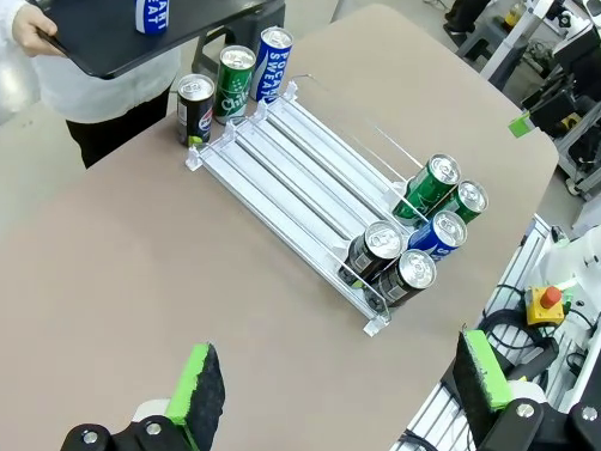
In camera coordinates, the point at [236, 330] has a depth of 55.7 centimeters.
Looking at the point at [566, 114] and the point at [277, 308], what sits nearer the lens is the point at [566, 114].
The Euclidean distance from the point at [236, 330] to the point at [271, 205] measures 19.4 centimeters.
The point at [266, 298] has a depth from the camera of 58.7 centimeters.
